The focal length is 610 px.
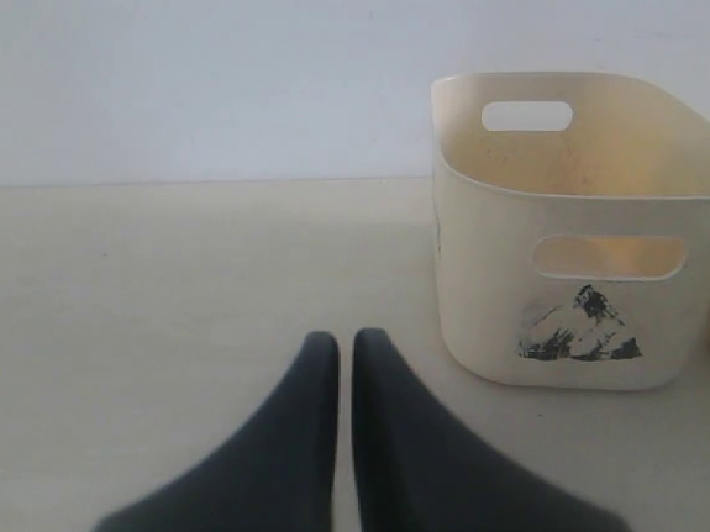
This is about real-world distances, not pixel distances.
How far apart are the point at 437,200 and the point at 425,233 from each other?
0.609 ft

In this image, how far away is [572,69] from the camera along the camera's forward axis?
63.1 centimetres

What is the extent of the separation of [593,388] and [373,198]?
32.6cm

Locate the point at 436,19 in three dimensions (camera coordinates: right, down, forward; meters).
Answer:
(0.081, -0.246, 0.599)

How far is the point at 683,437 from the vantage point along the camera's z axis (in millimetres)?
370

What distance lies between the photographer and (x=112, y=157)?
67.4 cm

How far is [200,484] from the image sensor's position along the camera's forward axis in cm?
7.0

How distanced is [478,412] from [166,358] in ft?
0.715

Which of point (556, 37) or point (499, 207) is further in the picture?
point (556, 37)

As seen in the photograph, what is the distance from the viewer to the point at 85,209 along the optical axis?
642 mm

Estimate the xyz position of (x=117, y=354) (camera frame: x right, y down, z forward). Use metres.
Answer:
(-0.169, 0.063, 0.438)

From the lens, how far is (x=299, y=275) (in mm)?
520

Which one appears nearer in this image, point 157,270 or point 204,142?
point 157,270

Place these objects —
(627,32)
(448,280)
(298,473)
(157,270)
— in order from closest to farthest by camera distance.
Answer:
(298,473) < (448,280) < (157,270) < (627,32)

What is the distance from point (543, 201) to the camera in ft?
1.044

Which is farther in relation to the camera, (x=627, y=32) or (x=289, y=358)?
(x=627, y=32)

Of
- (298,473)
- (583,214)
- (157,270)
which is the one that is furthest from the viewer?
(157,270)

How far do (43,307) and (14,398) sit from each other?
103 mm

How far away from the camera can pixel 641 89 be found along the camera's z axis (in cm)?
49.6

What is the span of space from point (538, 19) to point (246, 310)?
40.6 centimetres

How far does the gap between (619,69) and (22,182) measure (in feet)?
2.170

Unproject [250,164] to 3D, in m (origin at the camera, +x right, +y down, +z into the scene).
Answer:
(-0.119, -0.115, 0.683)

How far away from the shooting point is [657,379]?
0.396 meters
